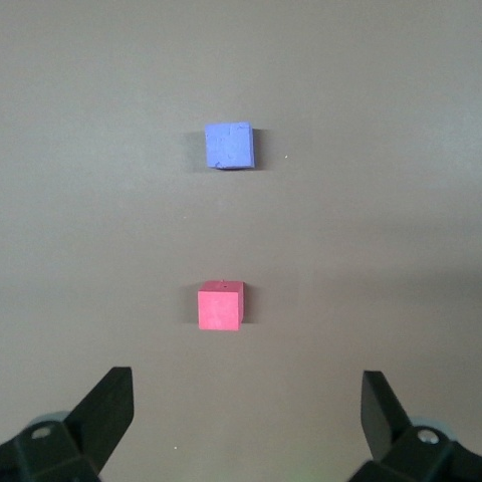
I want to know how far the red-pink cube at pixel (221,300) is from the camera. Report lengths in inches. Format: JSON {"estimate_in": 22.5}
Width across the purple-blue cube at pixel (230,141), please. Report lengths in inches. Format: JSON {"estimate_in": 2.5}
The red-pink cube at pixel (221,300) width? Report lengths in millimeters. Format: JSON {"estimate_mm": 66}
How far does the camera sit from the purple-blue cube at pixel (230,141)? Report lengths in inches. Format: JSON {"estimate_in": 21.1}
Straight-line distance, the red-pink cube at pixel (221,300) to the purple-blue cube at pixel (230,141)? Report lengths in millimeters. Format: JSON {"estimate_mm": 228}
